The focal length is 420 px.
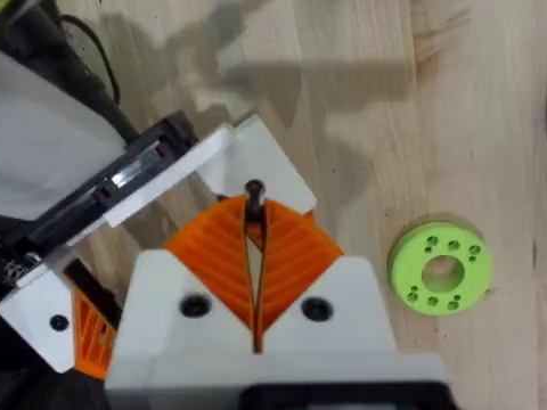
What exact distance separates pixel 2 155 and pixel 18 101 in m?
0.022

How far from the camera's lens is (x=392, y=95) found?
1.189 ft

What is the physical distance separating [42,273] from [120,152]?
8.3 centimetres

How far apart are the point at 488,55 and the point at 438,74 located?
4.1cm

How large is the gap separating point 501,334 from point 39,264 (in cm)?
42.0

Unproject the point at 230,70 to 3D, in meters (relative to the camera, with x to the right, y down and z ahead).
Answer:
(-0.037, -0.117, 0.357)

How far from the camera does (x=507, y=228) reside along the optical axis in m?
0.396

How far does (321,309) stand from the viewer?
0.140m

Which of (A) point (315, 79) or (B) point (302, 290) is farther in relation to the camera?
(A) point (315, 79)

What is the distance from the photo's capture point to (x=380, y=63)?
13.98 inches

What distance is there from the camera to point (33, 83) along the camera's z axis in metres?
0.140

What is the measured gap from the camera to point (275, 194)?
0.211 metres

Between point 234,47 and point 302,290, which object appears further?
point 234,47

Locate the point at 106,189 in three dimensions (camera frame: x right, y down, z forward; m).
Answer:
(-0.077, -0.007, 0.187)

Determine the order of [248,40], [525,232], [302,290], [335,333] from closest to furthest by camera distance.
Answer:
1. [335,333]
2. [302,290]
3. [248,40]
4. [525,232]

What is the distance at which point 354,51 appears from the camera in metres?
0.352

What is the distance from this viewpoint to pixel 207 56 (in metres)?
0.353
